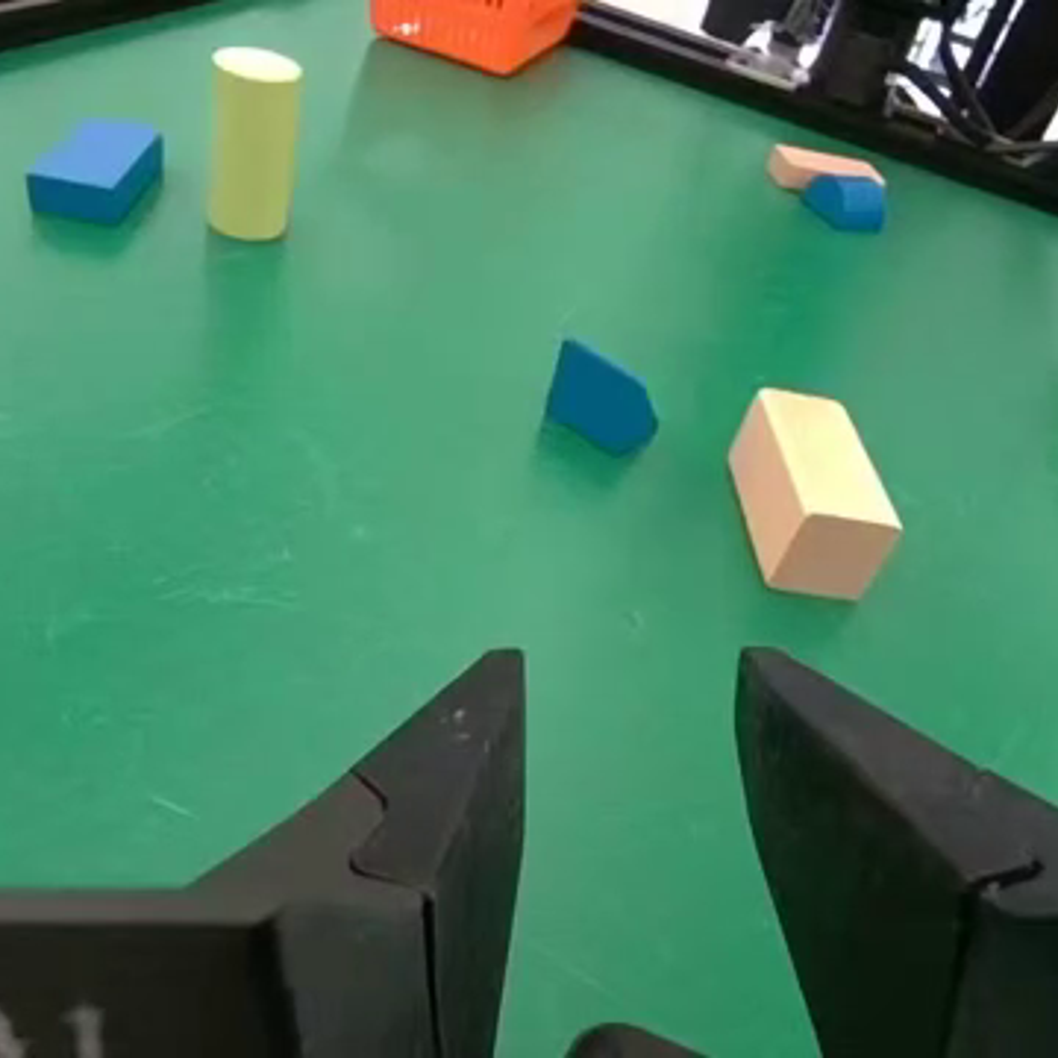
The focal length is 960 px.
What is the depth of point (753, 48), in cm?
67.4
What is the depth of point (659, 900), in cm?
19.2
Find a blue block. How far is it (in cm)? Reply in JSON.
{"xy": [95, 174], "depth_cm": 34.0}
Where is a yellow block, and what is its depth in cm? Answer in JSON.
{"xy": [257, 74], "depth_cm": 32.3}
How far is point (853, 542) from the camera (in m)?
0.262
